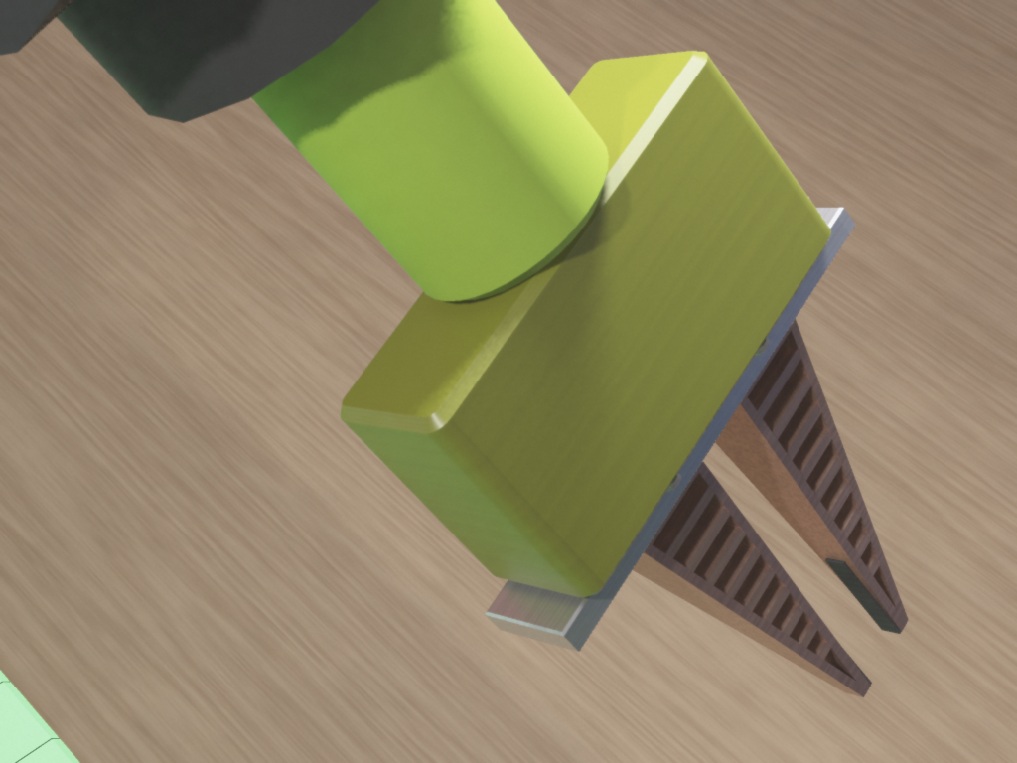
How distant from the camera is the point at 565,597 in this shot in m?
0.348

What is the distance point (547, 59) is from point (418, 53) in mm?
1514

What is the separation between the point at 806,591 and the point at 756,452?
39.67 inches

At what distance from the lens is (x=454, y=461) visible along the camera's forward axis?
1.054 feet

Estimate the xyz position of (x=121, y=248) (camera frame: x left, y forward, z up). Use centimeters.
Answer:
(33.1, 160.2, 11.3)

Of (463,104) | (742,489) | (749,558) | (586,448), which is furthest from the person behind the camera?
(742,489)

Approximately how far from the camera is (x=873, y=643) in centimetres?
133.6

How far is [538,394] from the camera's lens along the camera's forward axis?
32.8 centimetres

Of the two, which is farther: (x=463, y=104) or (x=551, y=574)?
(x=551, y=574)

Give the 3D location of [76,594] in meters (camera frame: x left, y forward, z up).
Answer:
(0.312, 1.352, -0.154)

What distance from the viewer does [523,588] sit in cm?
35.7

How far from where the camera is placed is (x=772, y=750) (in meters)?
1.274

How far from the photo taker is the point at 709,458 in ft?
4.764

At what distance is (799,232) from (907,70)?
4.881ft

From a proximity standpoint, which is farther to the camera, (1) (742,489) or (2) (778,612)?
(1) (742,489)

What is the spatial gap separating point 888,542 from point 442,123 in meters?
1.141

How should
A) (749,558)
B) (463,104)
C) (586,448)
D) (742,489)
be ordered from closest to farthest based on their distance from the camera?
(463,104) → (586,448) → (749,558) → (742,489)

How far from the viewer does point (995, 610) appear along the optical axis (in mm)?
1358

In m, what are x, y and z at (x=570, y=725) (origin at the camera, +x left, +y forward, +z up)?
(-0.043, 1.284, -0.236)

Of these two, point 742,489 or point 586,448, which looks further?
point 742,489

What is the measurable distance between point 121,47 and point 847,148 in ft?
4.849

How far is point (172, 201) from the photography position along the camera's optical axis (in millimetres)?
1645

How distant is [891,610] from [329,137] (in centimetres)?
17.7
